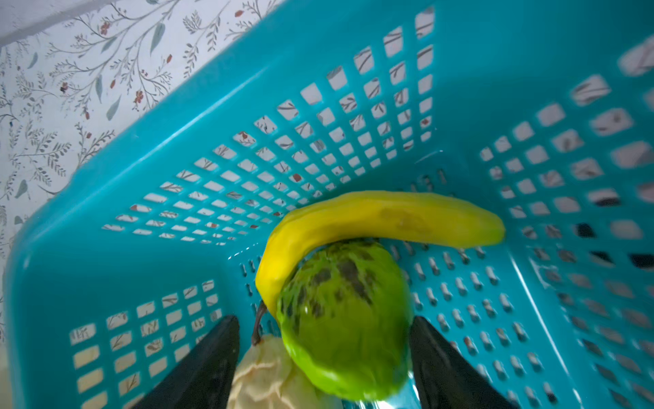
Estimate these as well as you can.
Operator: Is the turquoise basket at (359, 94) to the left or right of the gripper in the image?
Robot: right
Operator: Is the end effector offset to the left relative to the banana at (423, 217)? Reply YES or NO.
Robot: YES
Operator: in the photo, does the turquoise basket at (359, 94) have to go down or up to get to the banana at (423, 217)?
Robot: down
Operator: Is the perpendicular distance from the green-yellow oblong fruit at (343, 307) to the gripper's pointing axis at most 20 mm? Reply YES or NO.
Robot: YES
